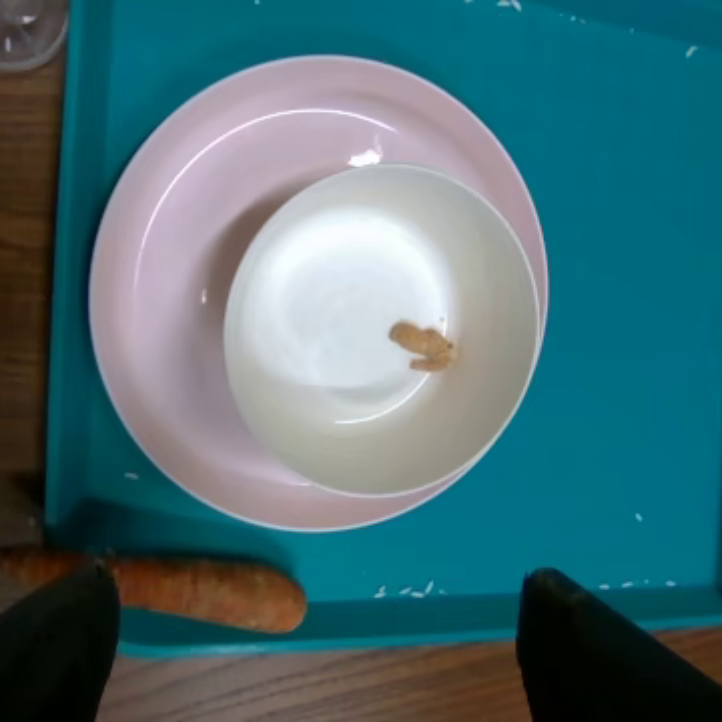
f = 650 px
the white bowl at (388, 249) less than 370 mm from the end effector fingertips Yes
